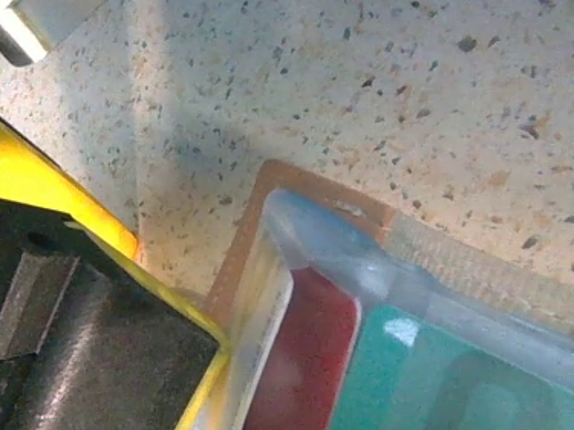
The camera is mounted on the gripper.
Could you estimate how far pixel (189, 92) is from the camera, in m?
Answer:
About 0.184 m
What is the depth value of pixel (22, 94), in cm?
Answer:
About 24.5 cm
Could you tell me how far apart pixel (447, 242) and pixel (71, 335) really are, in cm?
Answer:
About 7.8 cm
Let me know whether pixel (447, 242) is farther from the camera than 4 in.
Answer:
Yep
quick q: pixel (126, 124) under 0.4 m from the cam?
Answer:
Yep
